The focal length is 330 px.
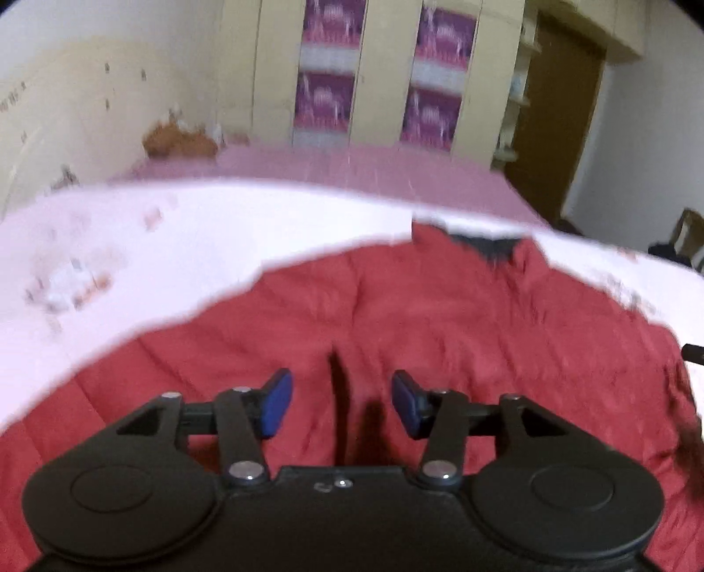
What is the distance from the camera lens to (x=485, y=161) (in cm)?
214.2

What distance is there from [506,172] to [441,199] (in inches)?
74.04

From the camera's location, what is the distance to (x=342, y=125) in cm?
202.8

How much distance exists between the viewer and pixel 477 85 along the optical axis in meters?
1.757

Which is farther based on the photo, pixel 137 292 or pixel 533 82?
pixel 533 82

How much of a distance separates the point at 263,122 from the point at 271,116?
0.074m

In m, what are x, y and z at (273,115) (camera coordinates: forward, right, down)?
(1.964, -0.491, -1.252)

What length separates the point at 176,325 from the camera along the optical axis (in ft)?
0.675

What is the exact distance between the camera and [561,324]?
0.254m

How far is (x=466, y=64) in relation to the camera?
1.670 meters

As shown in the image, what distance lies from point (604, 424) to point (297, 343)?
0.777 feet

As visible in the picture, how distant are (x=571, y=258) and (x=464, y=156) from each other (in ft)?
6.739

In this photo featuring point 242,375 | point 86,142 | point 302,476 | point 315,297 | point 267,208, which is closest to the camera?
point 302,476

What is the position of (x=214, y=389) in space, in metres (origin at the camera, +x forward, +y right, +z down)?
(0.164, -0.071, 0.051)

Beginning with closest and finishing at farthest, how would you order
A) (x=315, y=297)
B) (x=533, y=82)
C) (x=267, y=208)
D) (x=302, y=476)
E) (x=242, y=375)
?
(x=302, y=476) → (x=242, y=375) → (x=315, y=297) → (x=267, y=208) → (x=533, y=82)

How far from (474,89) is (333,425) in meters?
2.392

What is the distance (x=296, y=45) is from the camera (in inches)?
64.64

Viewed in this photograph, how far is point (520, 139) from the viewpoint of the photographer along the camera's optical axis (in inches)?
92.19

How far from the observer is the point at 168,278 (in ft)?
0.868

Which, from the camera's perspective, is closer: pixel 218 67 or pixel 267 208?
pixel 267 208

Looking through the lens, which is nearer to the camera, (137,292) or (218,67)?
(137,292)

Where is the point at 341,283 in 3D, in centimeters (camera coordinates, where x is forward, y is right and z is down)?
(25.9, -0.2, -1.0)

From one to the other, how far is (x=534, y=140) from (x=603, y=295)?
2838mm
